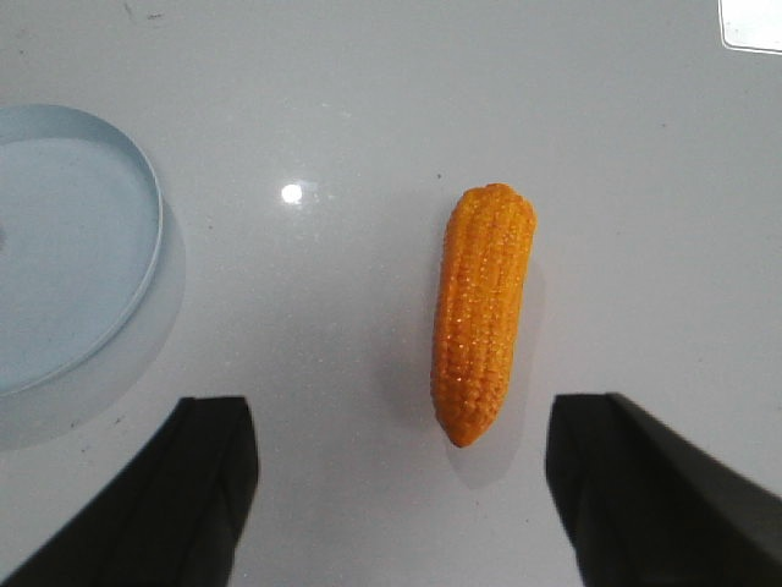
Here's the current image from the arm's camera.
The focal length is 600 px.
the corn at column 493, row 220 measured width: 3.9 cm.
